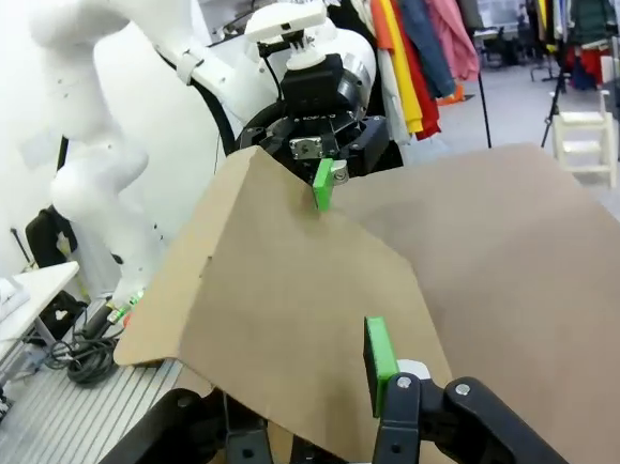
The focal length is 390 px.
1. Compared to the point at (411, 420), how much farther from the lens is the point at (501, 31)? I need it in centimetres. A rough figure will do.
486
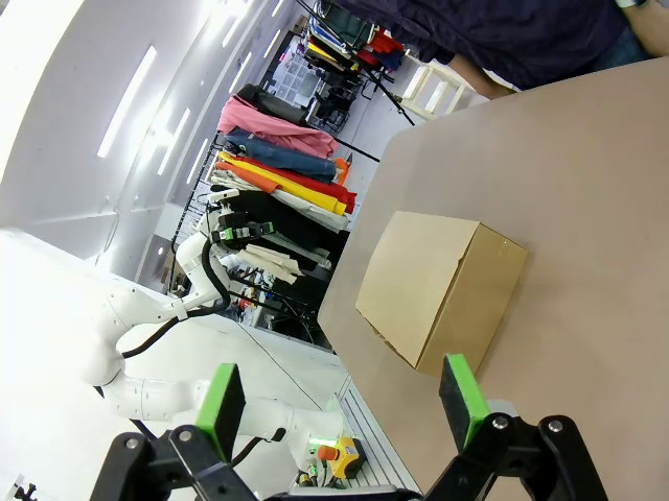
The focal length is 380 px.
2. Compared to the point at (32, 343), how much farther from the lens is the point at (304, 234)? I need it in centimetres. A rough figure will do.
76
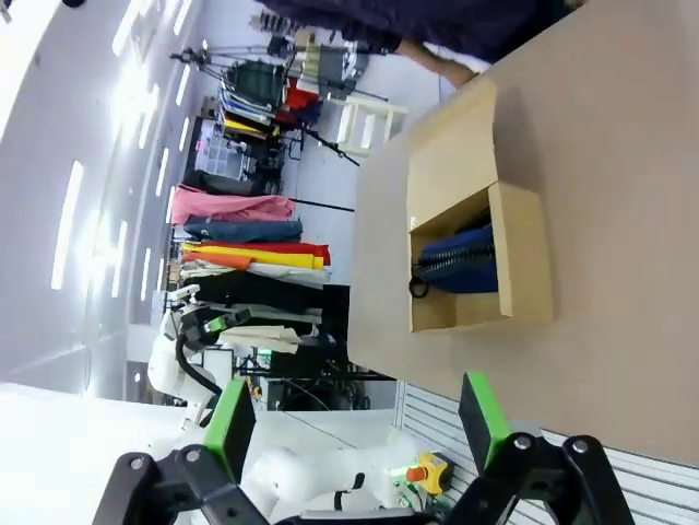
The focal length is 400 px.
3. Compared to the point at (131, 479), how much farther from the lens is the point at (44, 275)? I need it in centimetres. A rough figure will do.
236
